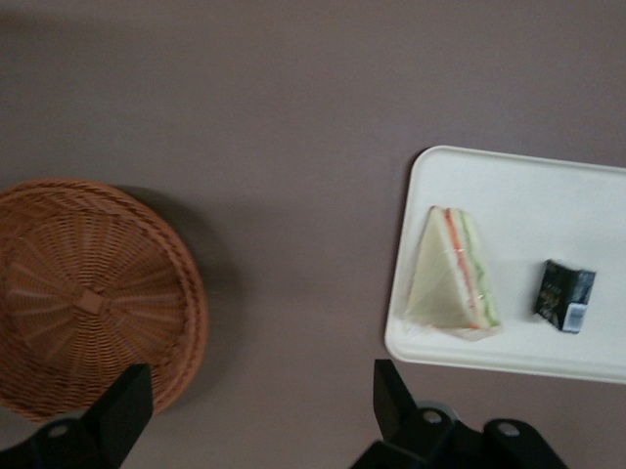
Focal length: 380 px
- the tray seen at (509, 187) range from camera: 443 millimetres
- the spot at pixel (329, 57) range from camera: 422 millimetres
- the spot at pixel (373, 151) range from camera: 439 millimetres
- the spot at pixel (590, 109) range from camera: 432 millimetres
- the spot at pixel (441, 80) range from camera: 426 millimetres
- the spot at pixel (44, 313) range from camera: 457 millimetres
- the spot at pixel (106, 253) depth: 444 millimetres
- the spot at pixel (47, 440) depth (from camera): 96 millimetres
